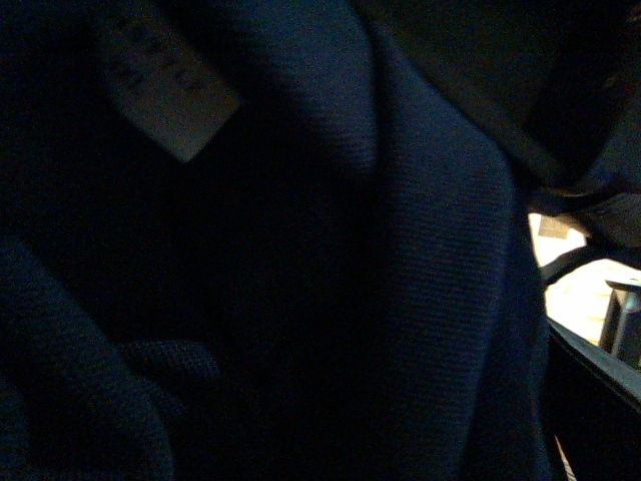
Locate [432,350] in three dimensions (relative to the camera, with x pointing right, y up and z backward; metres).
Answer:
(0.016, -0.014, -0.055)

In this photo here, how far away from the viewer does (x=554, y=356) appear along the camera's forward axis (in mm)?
85

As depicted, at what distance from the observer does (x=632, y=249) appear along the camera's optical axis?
0.117 m

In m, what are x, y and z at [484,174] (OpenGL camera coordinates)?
(0.024, 0.011, -0.059)

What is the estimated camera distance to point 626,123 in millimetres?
67

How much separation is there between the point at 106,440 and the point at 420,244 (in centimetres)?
5.4

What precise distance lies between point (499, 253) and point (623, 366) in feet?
0.136

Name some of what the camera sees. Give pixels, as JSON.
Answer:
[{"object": "pale care tag", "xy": [170, 96]}]

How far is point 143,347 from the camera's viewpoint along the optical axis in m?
0.066

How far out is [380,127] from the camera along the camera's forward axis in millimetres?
57

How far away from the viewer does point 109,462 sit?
60 mm

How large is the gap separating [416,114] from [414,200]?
1.3 centimetres

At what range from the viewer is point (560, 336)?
84mm

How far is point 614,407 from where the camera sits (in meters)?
0.071

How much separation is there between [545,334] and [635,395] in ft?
0.059
